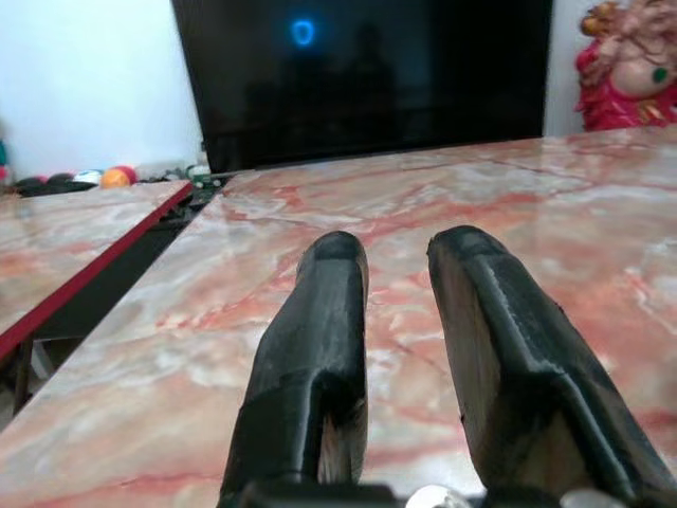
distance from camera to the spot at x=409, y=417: 25.0 cm
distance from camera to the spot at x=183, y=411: 28.1 cm
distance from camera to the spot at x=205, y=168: 131.6 cm
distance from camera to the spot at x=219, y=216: 65.9 cm
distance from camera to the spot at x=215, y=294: 42.4 cm
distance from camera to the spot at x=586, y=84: 117.2 cm
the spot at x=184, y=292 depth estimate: 43.4 cm
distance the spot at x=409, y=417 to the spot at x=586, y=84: 125.0 cm
